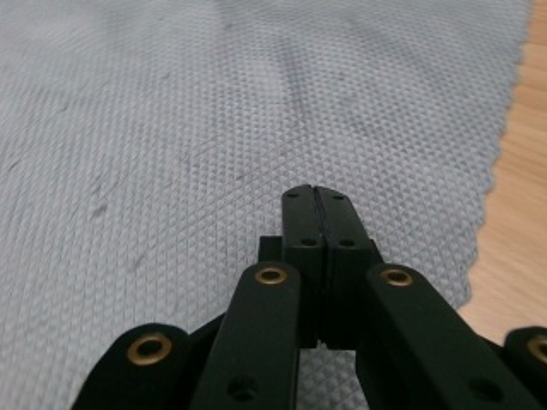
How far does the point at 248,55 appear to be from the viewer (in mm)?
180

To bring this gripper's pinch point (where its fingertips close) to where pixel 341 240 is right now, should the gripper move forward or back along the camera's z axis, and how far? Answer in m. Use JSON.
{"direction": "back", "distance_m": 0.033}

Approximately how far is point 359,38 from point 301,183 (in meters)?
0.090

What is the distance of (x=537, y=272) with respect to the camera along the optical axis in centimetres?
12.6

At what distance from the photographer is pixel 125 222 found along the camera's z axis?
5.83 inches

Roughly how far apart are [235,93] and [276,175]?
2.13 inches

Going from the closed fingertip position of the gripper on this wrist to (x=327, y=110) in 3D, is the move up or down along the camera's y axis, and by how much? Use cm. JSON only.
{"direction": "up", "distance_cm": 4.7}

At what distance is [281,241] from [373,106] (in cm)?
9.0

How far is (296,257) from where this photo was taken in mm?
79

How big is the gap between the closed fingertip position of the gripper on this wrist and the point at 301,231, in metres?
0.028

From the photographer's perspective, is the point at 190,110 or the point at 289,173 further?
the point at 190,110

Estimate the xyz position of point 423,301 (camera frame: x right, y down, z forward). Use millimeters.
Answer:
(26, 17, 63)

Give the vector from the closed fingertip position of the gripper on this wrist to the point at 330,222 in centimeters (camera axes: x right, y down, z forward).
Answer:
(0.2, -0.2, -2.6)

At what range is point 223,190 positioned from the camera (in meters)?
0.142

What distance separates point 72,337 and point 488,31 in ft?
0.726

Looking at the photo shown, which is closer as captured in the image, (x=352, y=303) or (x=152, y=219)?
(x=352, y=303)

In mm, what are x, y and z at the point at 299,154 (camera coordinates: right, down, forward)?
(11, -20, 147)

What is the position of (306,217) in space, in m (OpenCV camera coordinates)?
(0.008, 0.003, 0.091)

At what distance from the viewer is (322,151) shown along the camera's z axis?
5.81 inches

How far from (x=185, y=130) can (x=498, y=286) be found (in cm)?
13.7

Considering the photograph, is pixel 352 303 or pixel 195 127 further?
pixel 195 127

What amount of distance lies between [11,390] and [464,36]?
0.762ft

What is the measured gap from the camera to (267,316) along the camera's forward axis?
0.060 metres

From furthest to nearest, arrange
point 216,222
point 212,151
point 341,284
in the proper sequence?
point 212,151, point 216,222, point 341,284

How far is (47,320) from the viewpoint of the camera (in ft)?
0.441

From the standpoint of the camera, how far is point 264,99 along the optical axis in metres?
0.166

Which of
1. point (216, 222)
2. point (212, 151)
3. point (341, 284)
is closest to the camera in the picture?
point (341, 284)
